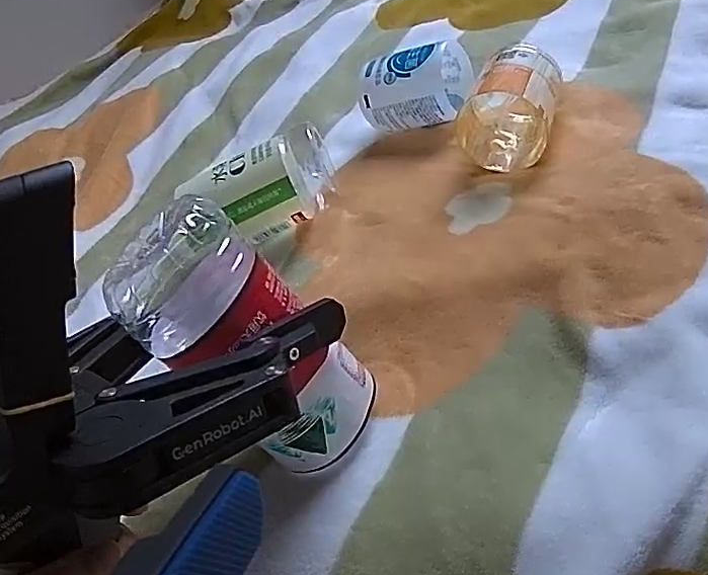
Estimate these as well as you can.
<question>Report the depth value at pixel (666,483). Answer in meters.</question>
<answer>0.192</answer>
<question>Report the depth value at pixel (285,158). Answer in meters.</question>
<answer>0.403</answer>
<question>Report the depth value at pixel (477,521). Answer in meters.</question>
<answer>0.223</answer>
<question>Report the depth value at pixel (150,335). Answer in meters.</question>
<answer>0.220</answer>
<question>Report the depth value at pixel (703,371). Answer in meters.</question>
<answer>0.219</answer>
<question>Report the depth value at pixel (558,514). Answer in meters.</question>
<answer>0.207</answer>
